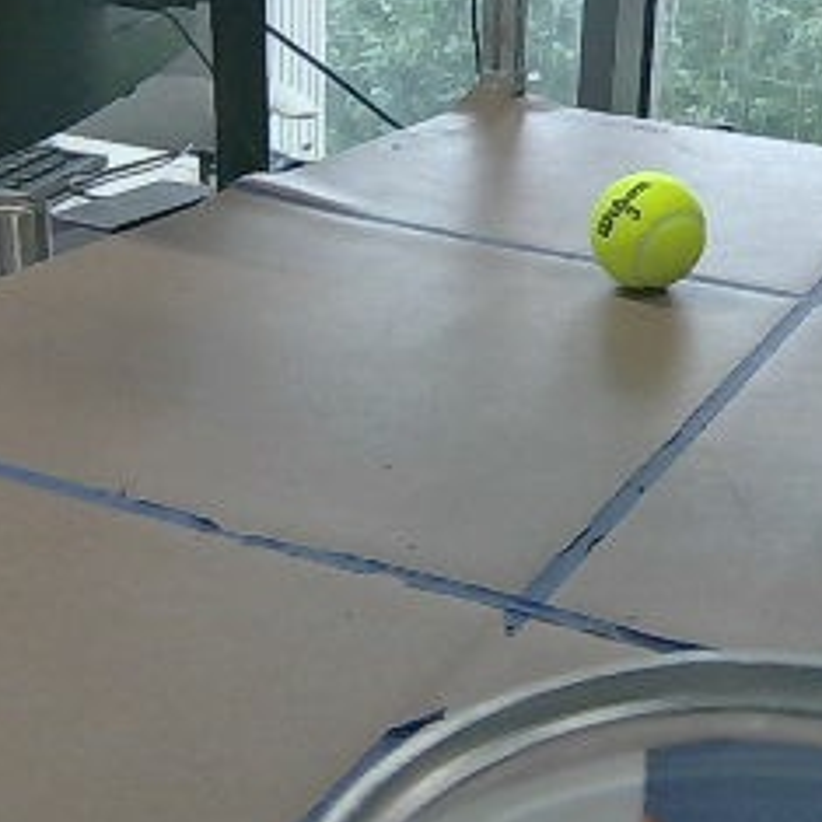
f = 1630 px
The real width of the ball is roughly 6.4 centimeters.
